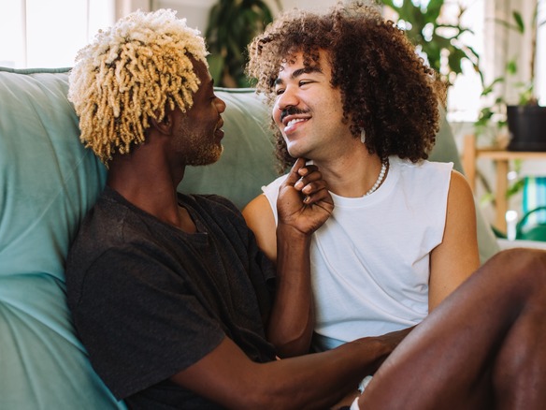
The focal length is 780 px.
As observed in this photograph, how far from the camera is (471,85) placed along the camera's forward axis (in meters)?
4.69

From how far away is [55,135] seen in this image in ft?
4.21

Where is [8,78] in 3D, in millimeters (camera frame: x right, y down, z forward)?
(-450, -216, 1324)

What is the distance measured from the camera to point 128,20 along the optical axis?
127 cm

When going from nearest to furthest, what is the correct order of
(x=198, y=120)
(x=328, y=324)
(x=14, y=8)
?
1. (x=198, y=120)
2. (x=328, y=324)
3. (x=14, y=8)

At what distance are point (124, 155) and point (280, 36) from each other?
0.48m

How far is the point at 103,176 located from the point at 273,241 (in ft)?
1.22

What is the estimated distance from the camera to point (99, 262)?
1110 mm

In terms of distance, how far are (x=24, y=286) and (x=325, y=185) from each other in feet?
2.02

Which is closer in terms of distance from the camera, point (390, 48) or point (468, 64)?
point (390, 48)

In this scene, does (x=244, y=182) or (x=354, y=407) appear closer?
(x=354, y=407)

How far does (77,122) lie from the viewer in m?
1.33

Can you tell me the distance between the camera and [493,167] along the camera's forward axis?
4830 mm

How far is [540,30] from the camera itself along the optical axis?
195 inches

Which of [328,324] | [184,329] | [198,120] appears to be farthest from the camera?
[328,324]

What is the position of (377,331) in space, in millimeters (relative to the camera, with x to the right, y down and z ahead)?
(202, 246, 1514)

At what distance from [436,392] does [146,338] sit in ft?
1.41

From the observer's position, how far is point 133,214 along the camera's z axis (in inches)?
48.0

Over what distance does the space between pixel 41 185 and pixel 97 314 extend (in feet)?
0.81

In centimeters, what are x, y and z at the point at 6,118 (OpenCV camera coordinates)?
(-42, -14, 122)

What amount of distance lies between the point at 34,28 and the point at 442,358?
166 centimetres

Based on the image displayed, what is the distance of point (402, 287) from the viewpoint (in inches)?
60.1
